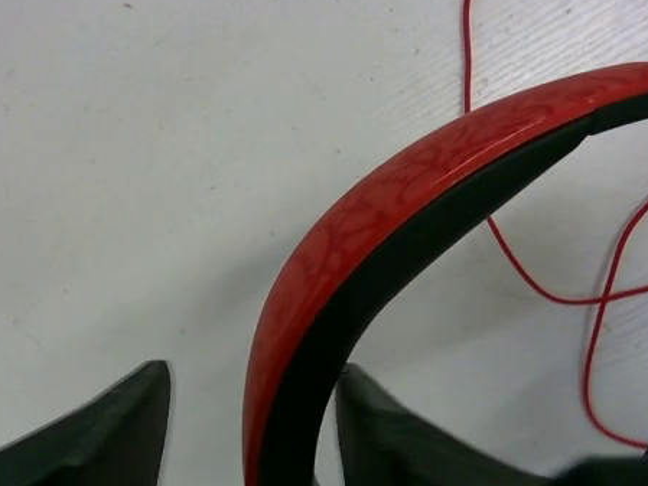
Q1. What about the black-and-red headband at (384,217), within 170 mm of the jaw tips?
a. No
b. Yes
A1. b

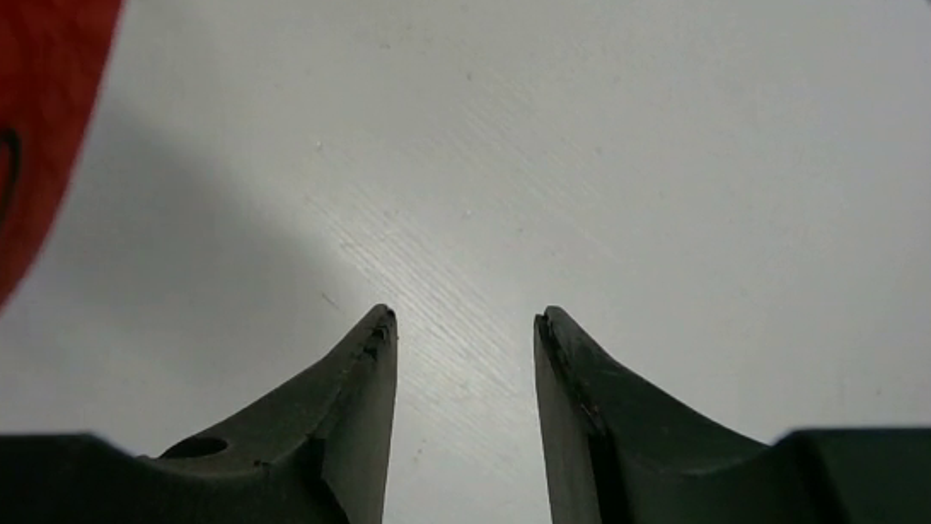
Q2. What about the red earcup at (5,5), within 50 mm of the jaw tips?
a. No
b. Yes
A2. a

